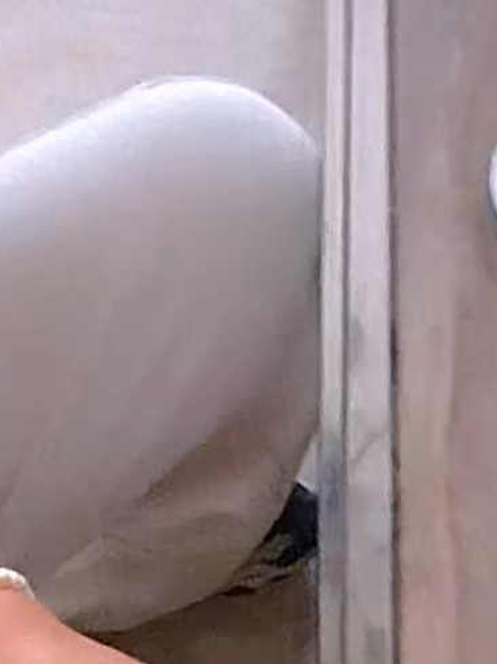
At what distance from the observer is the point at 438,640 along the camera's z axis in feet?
0.969

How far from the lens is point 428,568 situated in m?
0.303

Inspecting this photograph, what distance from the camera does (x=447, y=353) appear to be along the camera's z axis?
333 millimetres

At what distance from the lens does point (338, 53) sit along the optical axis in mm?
391

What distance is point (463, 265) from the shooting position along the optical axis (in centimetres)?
34.4

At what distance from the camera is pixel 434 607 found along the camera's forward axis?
0.298 m

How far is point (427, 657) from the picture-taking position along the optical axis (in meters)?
0.294

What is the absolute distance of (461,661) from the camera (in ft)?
0.958

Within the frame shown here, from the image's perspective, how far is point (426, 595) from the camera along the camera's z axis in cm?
30.0
